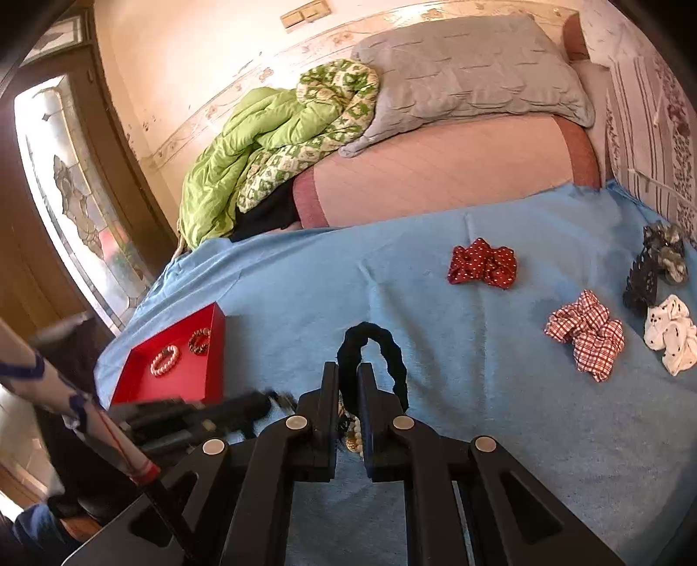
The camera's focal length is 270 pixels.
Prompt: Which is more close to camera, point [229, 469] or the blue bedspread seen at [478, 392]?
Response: Looks like point [229, 469].

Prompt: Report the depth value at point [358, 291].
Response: It's about 38.3 cm away.

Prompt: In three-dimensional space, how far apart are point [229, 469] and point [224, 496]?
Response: Straight line: 0.9 cm.

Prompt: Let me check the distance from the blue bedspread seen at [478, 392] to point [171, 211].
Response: 149.6 cm or so.

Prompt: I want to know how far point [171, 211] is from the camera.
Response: About 113.9 cm.

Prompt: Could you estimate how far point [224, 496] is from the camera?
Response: Estimated at 5.3 cm.

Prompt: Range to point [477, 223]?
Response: 42.3 cm.

